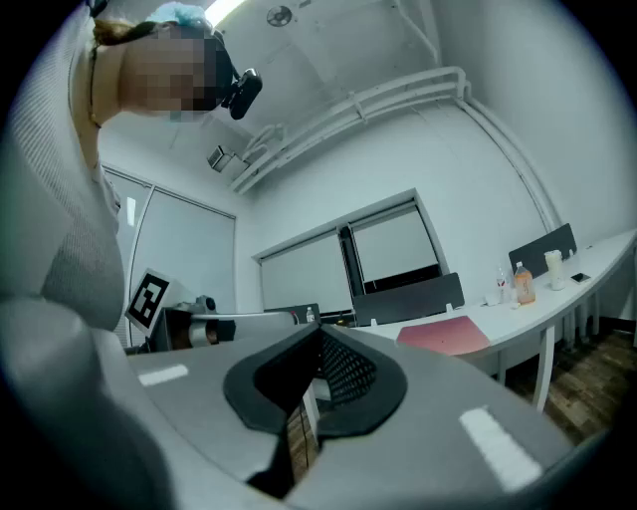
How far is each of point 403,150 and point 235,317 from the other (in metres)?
1.775

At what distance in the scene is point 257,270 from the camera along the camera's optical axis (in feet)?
6.597

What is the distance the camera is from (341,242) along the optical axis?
1557mm

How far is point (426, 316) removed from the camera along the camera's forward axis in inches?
34.51

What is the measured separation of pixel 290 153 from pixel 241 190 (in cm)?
95.5

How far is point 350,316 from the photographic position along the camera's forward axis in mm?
1364

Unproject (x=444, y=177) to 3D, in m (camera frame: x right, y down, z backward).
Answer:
(1.039, -0.646, -0.995)

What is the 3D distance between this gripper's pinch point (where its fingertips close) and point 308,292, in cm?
155.3

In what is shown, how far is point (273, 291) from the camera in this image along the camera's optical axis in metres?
1.852

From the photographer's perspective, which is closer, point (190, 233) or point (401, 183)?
point (401, 183)

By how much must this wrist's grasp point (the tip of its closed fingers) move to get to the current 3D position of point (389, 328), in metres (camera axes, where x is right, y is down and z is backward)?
(0.453, 0.446, -0.787)

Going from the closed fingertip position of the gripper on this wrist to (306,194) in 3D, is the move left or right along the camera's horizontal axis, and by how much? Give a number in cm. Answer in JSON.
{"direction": "left", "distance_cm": 19.2}

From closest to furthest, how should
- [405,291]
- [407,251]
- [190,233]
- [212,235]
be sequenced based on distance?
1. [405,291]
2. [407,251]
3. [190,233]
4. [212,235]

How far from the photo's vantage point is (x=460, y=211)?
35.70 inches

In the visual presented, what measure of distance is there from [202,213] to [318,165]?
1574 millimetres

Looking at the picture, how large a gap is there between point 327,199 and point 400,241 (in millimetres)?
843

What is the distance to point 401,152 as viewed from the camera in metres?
1.226

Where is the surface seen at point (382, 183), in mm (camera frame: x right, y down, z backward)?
(557, -646, -1270)

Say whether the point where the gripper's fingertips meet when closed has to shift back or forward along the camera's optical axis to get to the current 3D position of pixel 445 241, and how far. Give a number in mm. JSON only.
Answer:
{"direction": "forward", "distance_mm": 831}

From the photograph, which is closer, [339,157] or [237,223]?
[339,157]

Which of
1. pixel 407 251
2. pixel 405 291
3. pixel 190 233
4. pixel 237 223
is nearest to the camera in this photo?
pixel 405 291

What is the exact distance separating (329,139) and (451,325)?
2.286m

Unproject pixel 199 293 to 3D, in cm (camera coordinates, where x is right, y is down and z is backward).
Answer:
(-131.4, 42.7, -131.3)

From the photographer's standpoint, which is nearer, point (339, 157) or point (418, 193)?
point (418, 193)

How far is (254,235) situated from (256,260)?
36.7cm

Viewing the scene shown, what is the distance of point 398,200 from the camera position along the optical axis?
1278 mm

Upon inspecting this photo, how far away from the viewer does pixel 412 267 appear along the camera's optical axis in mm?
1200
